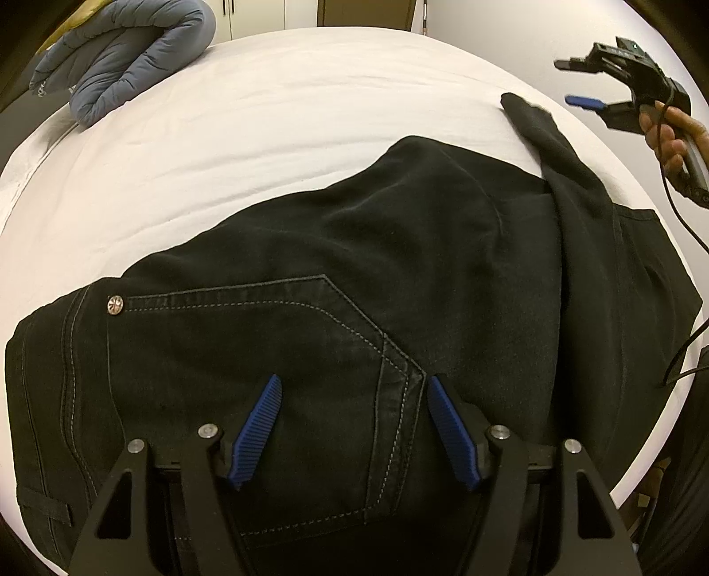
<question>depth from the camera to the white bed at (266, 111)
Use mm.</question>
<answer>240 millimeters</answer>
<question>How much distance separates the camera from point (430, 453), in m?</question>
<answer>0.102 meters</answer>
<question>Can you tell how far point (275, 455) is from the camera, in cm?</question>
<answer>9.8 centimeters</answer>
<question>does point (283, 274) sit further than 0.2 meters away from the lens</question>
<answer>no</answer>
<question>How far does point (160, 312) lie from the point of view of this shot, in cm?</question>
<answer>11.0 centimeters</answer>
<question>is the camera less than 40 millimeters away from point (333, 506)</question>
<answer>no</answer>
